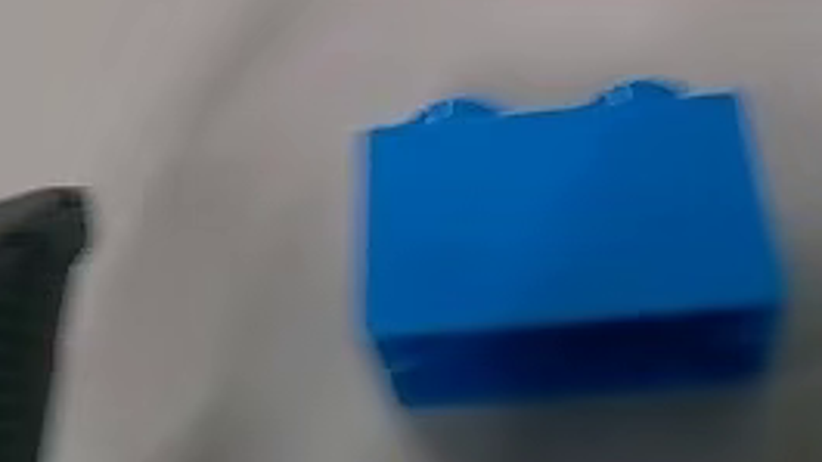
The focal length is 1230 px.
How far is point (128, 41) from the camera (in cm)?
13.7
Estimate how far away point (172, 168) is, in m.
0.12
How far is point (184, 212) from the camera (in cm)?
12.1
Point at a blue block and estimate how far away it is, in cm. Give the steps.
Position in the image: (581, 249)
Edge pixels: (365, 258), (767, 227)
Apparent size = sqrt((767 - 365)^2 + (258 - 227)^2) = 403 px
True size ≈ 3.1 cm
Distance = focal length * true size / apparent size = 1230 * 3.1 / 403 = 9.5 cm
